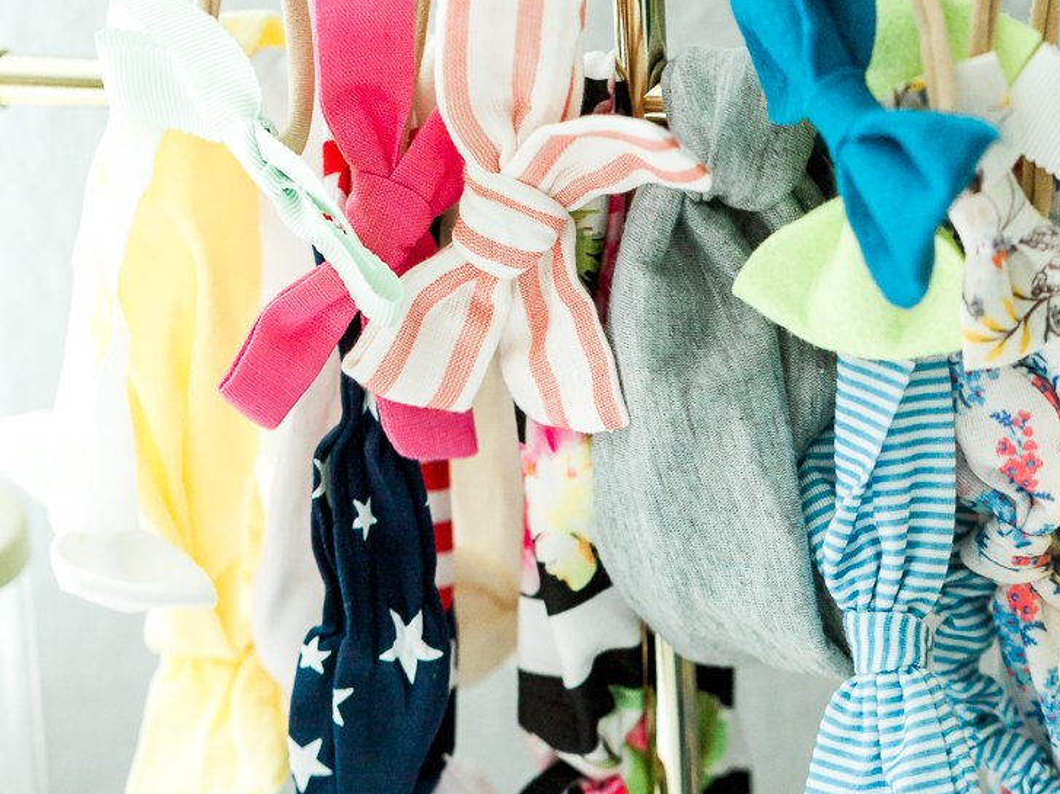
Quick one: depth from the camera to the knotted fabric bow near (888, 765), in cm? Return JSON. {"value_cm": 76.7}
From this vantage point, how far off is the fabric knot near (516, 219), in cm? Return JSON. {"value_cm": 75.6}
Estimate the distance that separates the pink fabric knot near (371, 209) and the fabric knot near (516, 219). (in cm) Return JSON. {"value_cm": 3.3}
